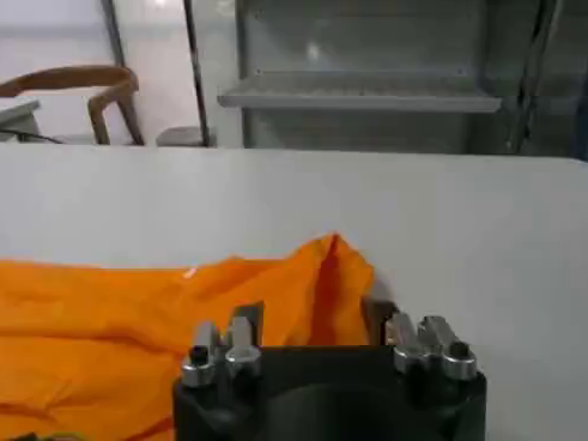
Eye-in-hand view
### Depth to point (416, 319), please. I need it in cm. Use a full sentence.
The z-distance from the camera to point (416, 319) is 30 centimeters.

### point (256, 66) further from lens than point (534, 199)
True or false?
True

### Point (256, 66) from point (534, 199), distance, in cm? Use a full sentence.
Point (534, 199) lies at a distance from point (256, 66) of about 138 centimeters.

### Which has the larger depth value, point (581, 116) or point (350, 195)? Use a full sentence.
Of the pair point (581, 116) and point (350, 195), the one farther out is point (581, 116).

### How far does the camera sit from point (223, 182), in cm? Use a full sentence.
In this image, the depth of point (223, 182) is roughly 54 centimeters.

